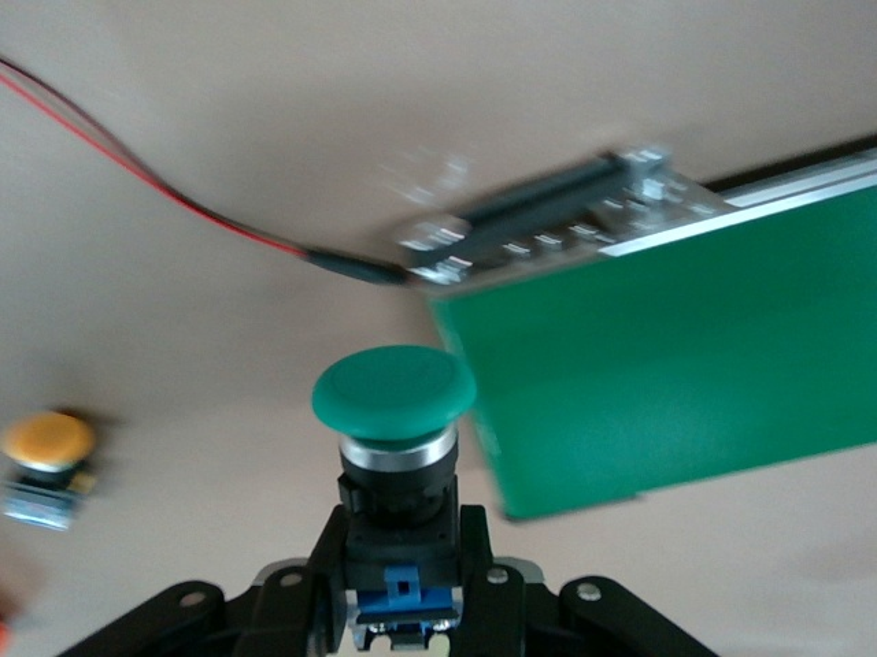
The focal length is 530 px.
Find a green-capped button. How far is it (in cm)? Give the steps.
Position in the image: (403, 390)
Edge pixels: (314, 392), (474, 392)
Size in pixels = 474 - 314 = 160 px
Real size: about 4.0 cm
Depth = focal length * real size / size in pixels = 530 * 4.0 / 160 = 13.2 cm
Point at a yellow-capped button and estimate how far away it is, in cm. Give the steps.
Position in the image: (50, 441)
Edge pixels: (49, 412), (49, 471)
Size in pixels = 471 - 412 = 59 px
Real size: about 3.7 cm
Depth = focal length * real size / size in pixels = 530 * 3.7 / 59 = 33.2 cm
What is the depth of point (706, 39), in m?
0.242
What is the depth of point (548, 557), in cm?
43.0
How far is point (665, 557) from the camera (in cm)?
43.5
